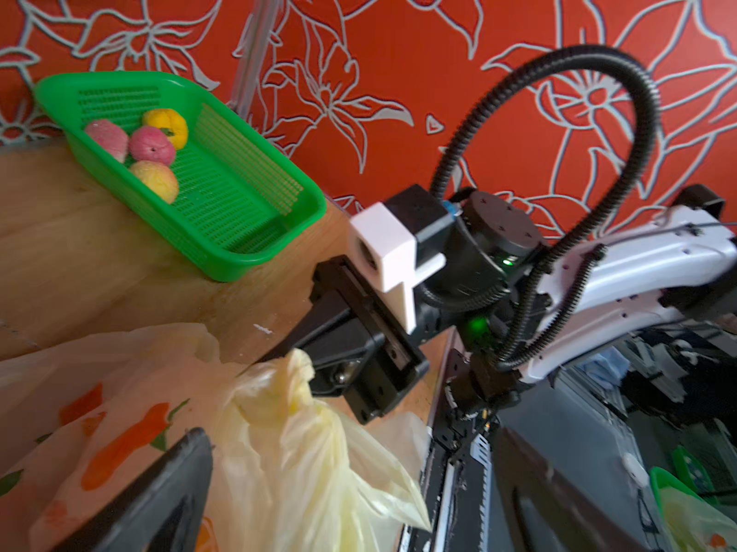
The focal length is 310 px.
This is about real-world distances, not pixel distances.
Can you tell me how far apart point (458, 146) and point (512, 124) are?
0.539 m

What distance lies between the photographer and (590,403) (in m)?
0.827

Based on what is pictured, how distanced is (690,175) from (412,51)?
21.18 inches

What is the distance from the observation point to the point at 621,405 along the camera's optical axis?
918 mm

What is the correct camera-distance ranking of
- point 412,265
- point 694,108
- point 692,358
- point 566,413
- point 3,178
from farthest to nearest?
point 692,358, point 566,413, point 694,108, point 3,178, point 412,265

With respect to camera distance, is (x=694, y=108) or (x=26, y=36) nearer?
(x=26, y=36)

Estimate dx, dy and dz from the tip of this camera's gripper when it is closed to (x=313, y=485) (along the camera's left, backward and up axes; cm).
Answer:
(1.8, -3.4, -3.5)

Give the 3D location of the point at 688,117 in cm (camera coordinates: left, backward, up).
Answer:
(-52.0, -52.8, 24.3)

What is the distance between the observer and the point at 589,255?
0.948 ft

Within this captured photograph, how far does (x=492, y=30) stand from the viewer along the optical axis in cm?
55.4

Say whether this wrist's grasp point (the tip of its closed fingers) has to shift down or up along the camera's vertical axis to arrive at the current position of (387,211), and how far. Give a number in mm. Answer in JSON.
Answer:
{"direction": "up", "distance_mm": 78}

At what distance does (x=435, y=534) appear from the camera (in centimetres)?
41.8

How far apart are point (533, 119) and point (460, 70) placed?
0.163 metres

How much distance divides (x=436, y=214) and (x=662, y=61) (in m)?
0.624

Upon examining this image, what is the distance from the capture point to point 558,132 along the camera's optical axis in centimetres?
59.5

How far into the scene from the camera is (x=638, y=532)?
636mm

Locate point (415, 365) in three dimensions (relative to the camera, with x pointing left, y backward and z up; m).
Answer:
(-0.029, -0.200, -0.053)

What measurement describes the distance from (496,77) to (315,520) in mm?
690

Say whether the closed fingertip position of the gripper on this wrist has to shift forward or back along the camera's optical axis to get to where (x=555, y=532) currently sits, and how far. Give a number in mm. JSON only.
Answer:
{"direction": "back", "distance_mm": 27}

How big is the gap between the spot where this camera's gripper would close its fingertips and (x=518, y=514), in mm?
47

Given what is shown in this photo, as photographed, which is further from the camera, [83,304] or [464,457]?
[464,457]

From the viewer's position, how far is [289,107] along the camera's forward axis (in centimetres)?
75.6

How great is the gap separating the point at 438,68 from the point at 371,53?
14.3 cm

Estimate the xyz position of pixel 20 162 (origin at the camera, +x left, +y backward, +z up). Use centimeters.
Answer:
(47.9, -39.3, 14.6)

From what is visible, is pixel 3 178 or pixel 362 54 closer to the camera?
pixel 3 178

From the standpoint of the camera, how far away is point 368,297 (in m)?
0.216

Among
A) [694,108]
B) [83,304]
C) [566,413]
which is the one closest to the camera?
[83,304]
